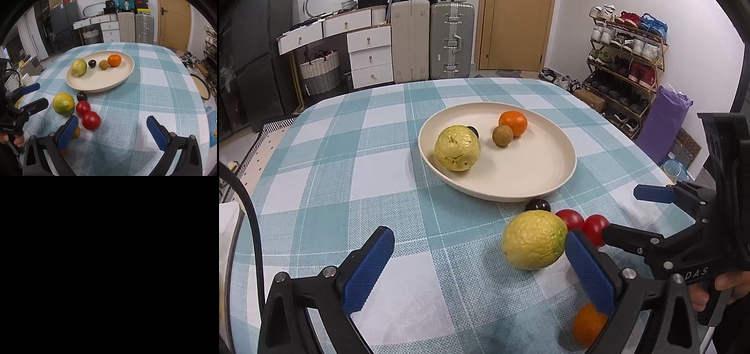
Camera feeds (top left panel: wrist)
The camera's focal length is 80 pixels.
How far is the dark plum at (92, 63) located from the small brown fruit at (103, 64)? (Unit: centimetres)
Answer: About 4.4 centimetres
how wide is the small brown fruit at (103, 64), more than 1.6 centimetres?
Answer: Yes
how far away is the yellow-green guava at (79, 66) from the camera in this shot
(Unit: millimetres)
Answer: About 205 millimetres
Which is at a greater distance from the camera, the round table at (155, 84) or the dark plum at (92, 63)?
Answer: The dark plum
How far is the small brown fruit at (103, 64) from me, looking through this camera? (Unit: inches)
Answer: About 8.7 inches
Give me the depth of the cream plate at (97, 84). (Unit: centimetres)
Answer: About 20.2 centimetres
